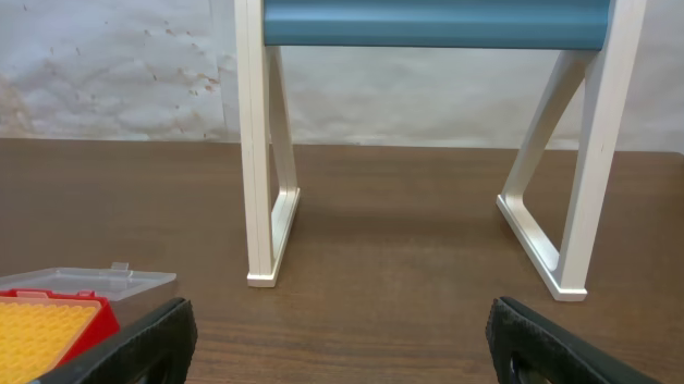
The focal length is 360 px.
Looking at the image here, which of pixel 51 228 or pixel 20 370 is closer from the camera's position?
pixel 20 370

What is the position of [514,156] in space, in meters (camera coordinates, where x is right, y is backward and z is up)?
(0.293, -0.605, 0.061)

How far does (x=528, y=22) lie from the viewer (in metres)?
0.266

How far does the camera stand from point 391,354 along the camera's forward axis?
28.1cm

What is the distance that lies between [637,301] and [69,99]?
0.854 meters

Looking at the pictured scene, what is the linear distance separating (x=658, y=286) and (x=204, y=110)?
2.155 ft

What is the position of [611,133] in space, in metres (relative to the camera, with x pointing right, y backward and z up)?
(0.210, -0.277, 0.046)

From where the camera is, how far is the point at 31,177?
0.527 metres

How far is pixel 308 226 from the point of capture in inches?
16.86

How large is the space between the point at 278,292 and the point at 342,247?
0.297 feet

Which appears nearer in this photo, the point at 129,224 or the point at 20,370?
the point at 20,370

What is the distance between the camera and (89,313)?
0.239 meters

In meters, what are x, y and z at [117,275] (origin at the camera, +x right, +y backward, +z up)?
(-0.217, -0.341, -0.081)

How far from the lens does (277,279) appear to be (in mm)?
351

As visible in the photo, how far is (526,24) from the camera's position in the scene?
0.874 ft

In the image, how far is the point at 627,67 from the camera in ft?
0.863

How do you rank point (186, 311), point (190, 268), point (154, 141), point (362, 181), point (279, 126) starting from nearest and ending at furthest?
point (186, 311)
point (190, 268)
point (279, 126)
point (362, 181)
point (154, 141)

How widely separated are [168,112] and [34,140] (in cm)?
26.2

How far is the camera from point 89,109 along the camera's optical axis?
2.069 ft

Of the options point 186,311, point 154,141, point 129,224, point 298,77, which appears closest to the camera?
point 186,311

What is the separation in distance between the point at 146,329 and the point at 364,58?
565 mm

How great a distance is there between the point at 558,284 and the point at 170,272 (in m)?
0.372

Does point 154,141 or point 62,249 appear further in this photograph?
point 154,141
